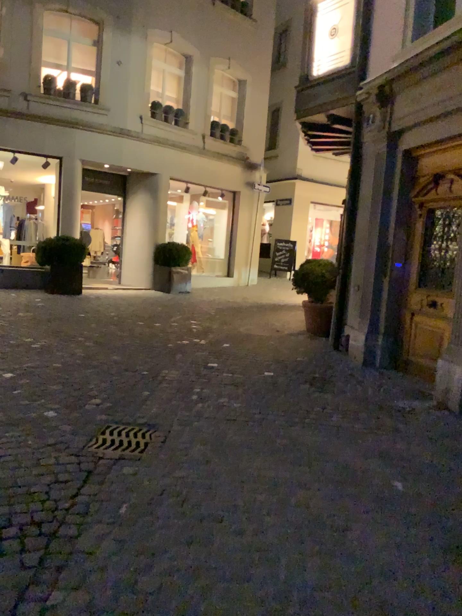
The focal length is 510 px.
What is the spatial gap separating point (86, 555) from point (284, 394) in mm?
2599

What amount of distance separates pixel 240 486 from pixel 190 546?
606 millimetres

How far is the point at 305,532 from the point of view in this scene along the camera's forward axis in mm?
2318

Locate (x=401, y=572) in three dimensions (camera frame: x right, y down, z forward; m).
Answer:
(0.70, 1.10, 2.06)

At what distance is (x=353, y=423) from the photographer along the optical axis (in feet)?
12.5

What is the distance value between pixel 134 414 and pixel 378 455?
1.74 metres

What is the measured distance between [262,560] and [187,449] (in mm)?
1163

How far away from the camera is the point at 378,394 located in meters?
4.63

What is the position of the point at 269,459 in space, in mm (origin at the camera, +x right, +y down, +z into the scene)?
(240, 964, 3080)

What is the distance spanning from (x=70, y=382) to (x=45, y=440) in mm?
1131

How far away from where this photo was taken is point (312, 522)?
7.87 feet

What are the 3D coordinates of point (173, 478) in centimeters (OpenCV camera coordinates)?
(-31, 97, 277)

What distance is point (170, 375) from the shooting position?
4703mm

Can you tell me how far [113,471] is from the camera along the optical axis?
281 centimetres

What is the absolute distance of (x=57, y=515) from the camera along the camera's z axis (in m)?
2.35

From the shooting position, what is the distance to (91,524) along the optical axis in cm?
229

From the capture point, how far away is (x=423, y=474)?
2.98 m
